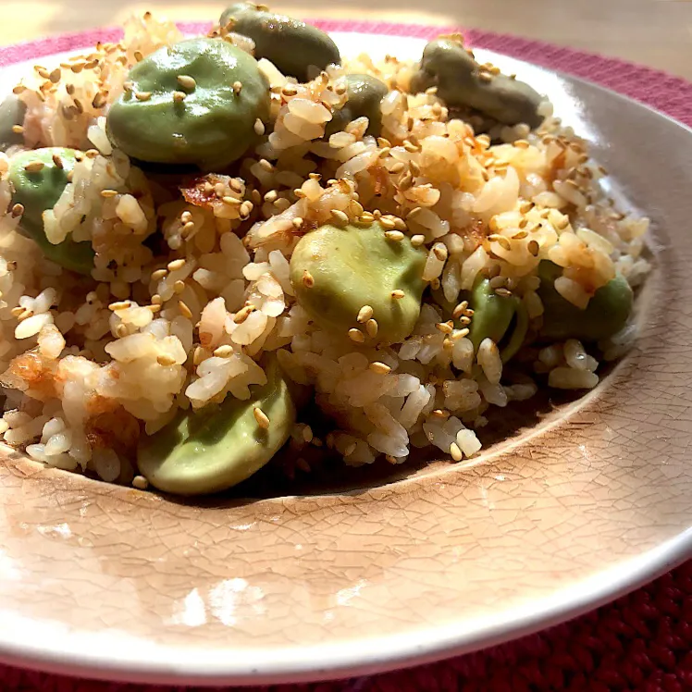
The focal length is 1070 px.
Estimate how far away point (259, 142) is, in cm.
16.9
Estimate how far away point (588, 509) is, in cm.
14.2
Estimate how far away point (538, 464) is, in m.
0.151
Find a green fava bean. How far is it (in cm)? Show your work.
Pixel: (193, 114)
Edges: (108, 132), (265, 80)
Apparent span = √((265 - 108)² + (132 - 80)²) = 165 px
Real span ≈ 2.5 cm
Depth = focal length × real span / apparent span = 1070 × 2.5 / 165 = 16.2 cm
